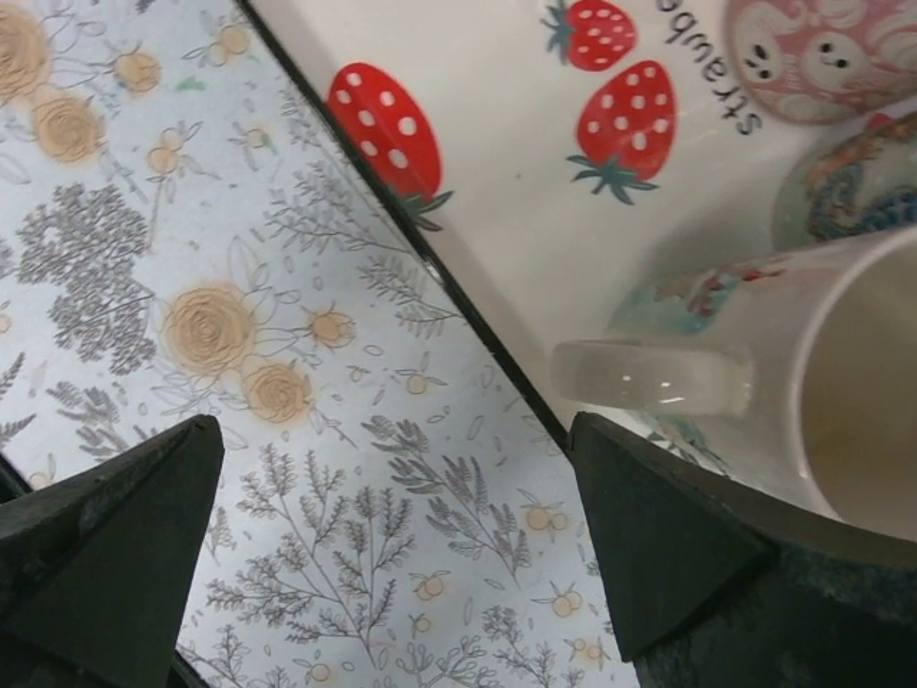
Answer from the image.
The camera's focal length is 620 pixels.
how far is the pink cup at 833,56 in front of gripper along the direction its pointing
approx. 15.3 cm
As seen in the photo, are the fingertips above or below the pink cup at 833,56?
below
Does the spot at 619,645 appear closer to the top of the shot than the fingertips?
no
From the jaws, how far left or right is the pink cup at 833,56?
right: 16.6 cm
